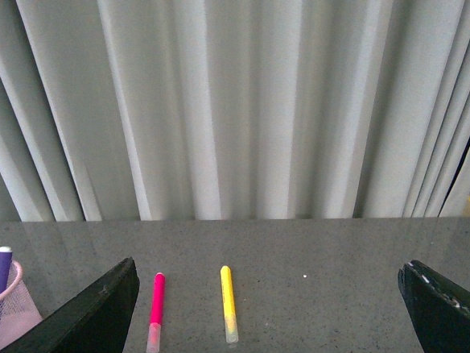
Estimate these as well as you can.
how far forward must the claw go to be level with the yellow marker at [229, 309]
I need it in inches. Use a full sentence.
The forward offset of the yellow marker at [229, 309] from the gripper's fingertips along the gripper's axis is 9.0 inches.
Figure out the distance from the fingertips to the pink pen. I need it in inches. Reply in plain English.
Straight-line range from the fingertips to the pink pen: 15.0 inches.
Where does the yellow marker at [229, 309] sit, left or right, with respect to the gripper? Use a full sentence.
Relative to the end effector, the yellow marker at [229, 309] falls on the left.
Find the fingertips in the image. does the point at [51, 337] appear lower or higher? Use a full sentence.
In the image, the point at [51, 337] appears lower than the fingertips.
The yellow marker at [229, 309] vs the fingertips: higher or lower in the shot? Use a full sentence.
In the shot, the yellow marker at [229, 309] appears lower than the fingertips.
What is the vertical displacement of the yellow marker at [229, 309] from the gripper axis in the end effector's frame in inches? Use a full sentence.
Looking through the wrist camera, the vertical separation between the gripper's forward line and the yellow marker at [229, 309] is 11.3 inches down.
